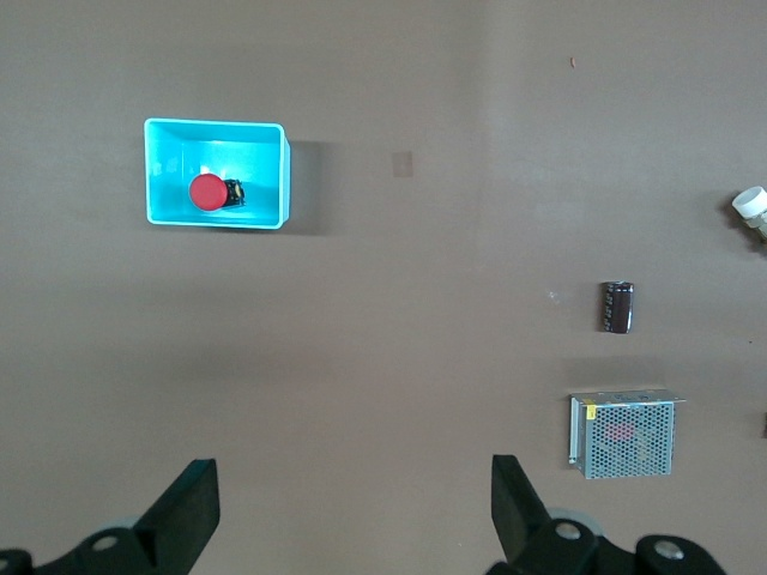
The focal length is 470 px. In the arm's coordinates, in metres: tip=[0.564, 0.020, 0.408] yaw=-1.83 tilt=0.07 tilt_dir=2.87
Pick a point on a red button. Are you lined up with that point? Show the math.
Red button: at (209, 192)
Spot straight below the gripper: (379, 289)
Offset right in the image ≈ -0.173 m
Offset up in the image ≈ 0.117 m
Image right, in the arm's axes = (cos(yaw), sin(yaw)) = (cos(-1.83), sin(-1.83)) = (-0.256, -0.967)
Image up, in the arm's axes = (-sin(yaw), cos(yaw)) = (0.967, -0.256)
Move = offset right × image right + offset up × image up = -0.173 × (-0.256, -0.967) + 0.117 × (0.967, -0.256) = (0.157, 0.137) m
Goal = tip + move = (0.564, 0.020) + (0.157, 0.137) = (0.721, 0.157) m
Length of the move = √(0.157² + 0.137²) = 0.208 m
Lined up (within 0.02 m)? 0.208 ≥ 0.02, so no
